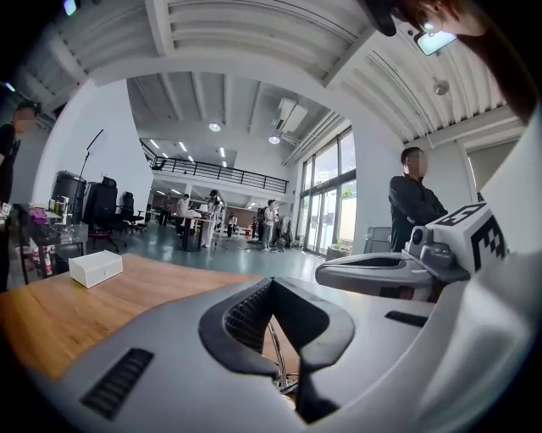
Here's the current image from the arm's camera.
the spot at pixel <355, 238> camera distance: 2.79 m
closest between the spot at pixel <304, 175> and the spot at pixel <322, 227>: The spot at pixel <322, 227>
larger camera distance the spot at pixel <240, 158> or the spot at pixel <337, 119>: The spot at pixel <240, 158>
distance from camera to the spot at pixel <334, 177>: 4.29 m
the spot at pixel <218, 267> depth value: 2.16 m
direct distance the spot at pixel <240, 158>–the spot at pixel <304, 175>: 3.68 m
